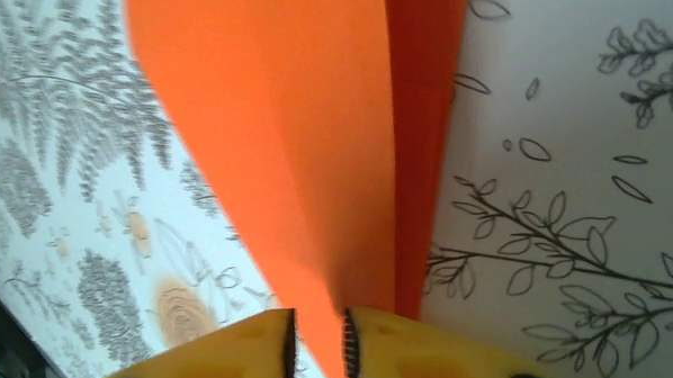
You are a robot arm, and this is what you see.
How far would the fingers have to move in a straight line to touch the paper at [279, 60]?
58 mm

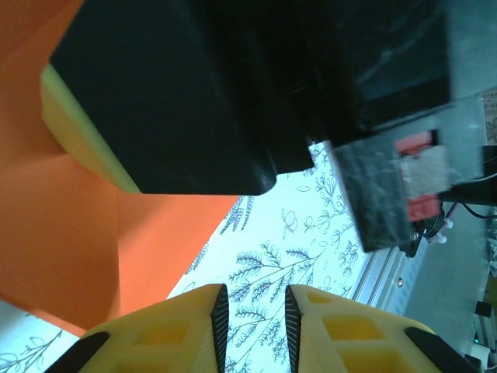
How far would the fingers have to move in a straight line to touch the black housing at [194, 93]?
63 mm

